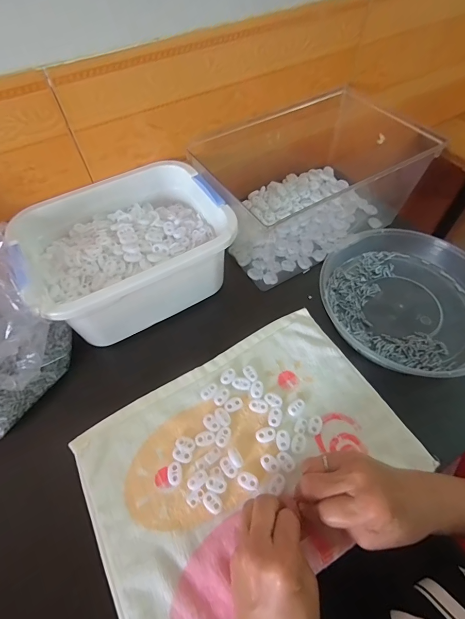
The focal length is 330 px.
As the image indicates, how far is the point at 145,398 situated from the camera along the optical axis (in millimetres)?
393

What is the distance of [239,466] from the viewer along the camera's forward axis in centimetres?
34.4

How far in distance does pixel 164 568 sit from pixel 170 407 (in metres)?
0.151

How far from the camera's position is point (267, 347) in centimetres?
42.9

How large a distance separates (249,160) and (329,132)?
0.536 feet

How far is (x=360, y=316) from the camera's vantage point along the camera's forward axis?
45.2cm

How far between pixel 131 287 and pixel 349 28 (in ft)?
1.667

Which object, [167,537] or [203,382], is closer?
[167,537]

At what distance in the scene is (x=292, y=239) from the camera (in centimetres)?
52.7

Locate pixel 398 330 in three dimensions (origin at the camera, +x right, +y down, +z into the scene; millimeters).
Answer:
(225, 29, 442)

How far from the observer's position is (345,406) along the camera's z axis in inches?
15.13

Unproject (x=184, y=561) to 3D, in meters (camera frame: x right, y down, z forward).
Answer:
(-0.045, 0.236, 0.306)

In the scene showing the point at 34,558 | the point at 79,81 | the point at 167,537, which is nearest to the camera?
the point at 167,537

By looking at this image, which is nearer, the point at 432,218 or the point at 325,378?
the point at 325,378

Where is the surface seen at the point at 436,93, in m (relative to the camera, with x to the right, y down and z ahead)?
(0.543, -0.575, 0.867)

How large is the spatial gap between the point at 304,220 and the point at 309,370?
0.854ft

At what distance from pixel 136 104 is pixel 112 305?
250 millimetres

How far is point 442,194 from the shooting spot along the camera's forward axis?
1.116 metres

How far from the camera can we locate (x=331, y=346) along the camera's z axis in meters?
0.422

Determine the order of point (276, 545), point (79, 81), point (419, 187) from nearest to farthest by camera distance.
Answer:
point (276, 545), point (79, 81), point (419, 187)

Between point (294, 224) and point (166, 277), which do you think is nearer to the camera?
point (166, 277)

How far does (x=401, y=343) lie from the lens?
0.431 m

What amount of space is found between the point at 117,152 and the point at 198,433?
374 mm
